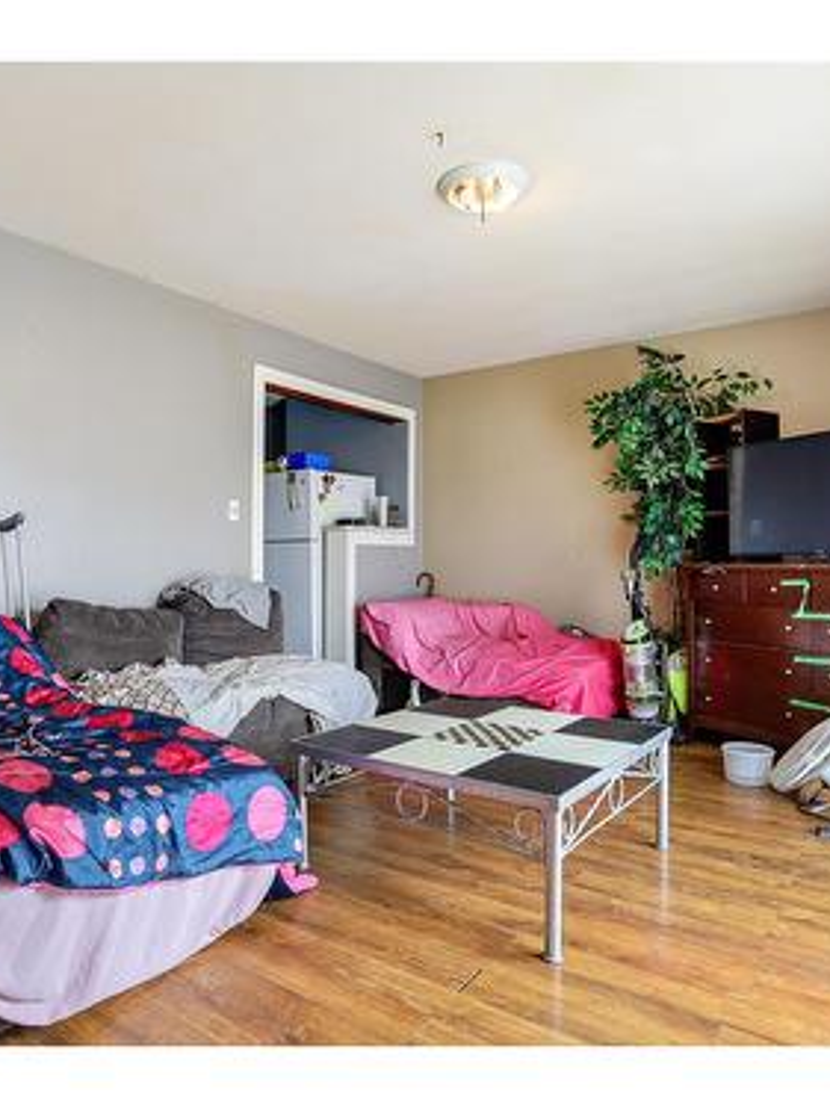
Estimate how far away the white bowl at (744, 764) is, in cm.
321.5
